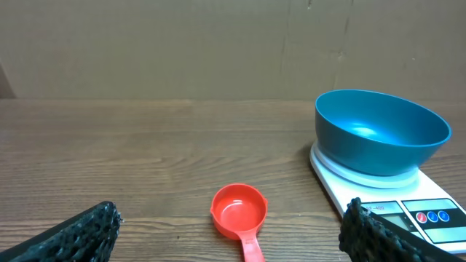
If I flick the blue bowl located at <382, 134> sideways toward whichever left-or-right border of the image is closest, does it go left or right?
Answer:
Right.
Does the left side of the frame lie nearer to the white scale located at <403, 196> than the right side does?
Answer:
No.
